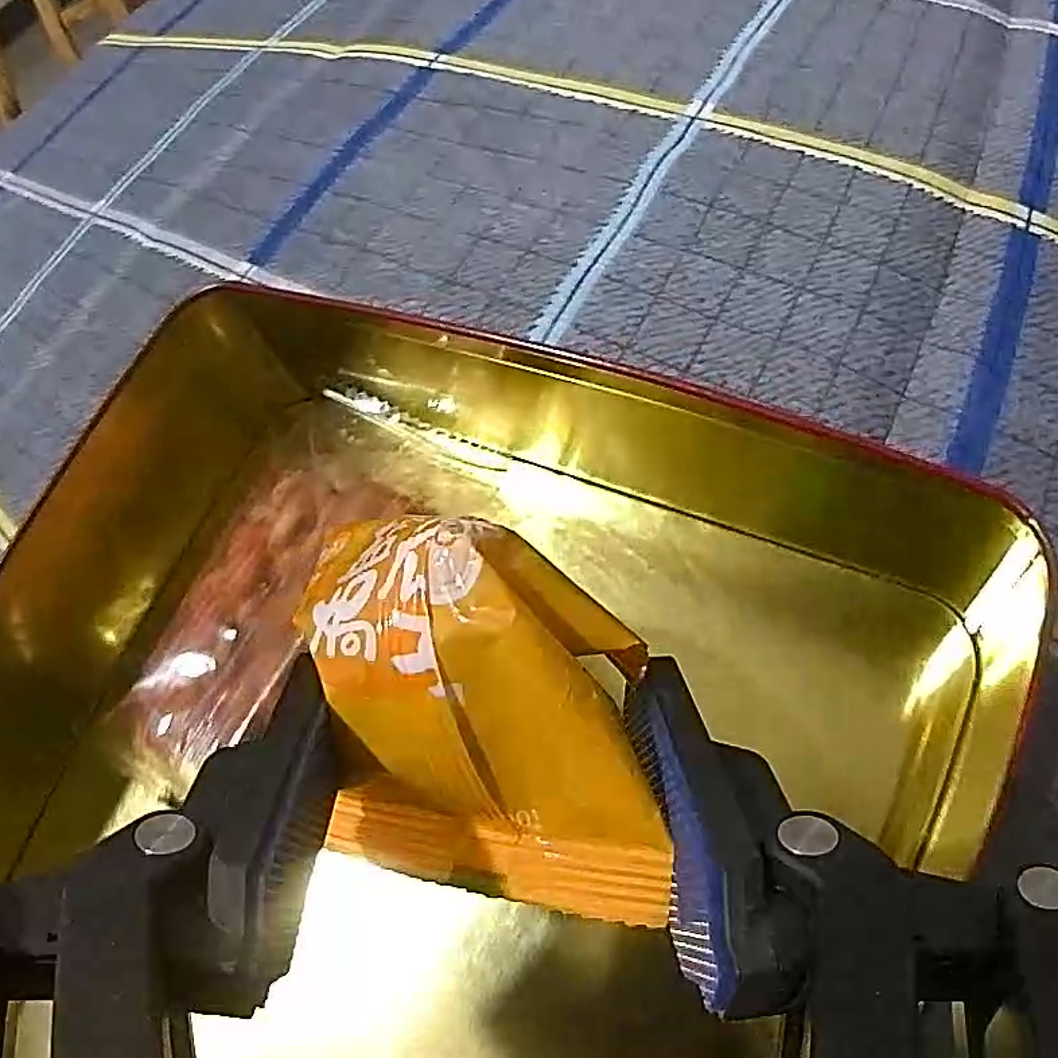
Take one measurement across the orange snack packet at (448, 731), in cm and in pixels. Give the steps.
Real span ~ 3.5 cm
Edges: (342, 744), (617, 711)
Apparent span = sqrt((617 - 342)**2 + (744 - 711)**2) = 277 px
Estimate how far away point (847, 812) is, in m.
0.130
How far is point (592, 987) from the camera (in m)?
0.127
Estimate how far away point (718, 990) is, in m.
0.064
